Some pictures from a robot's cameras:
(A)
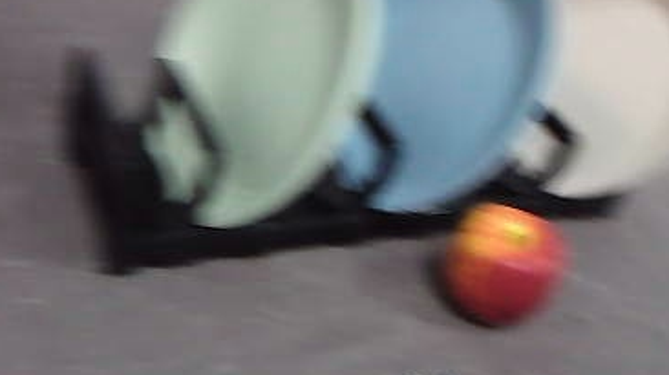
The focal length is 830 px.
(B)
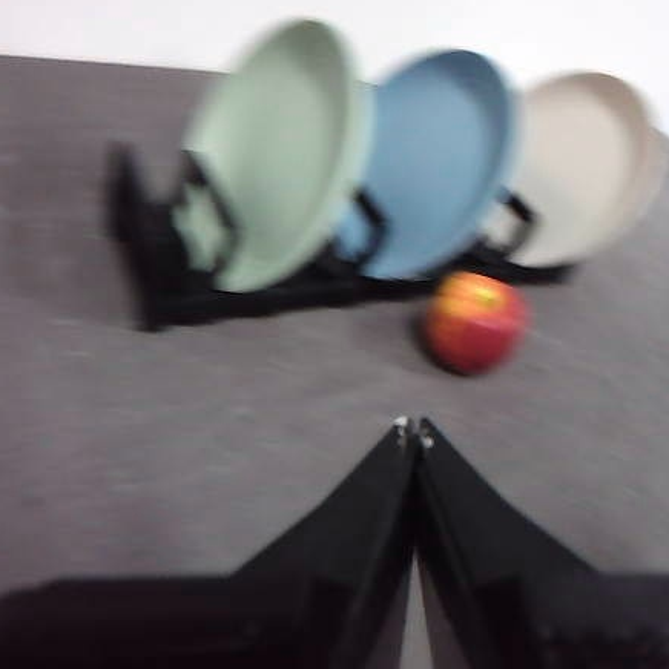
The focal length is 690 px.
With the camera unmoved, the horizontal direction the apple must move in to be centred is left.
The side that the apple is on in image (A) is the right.
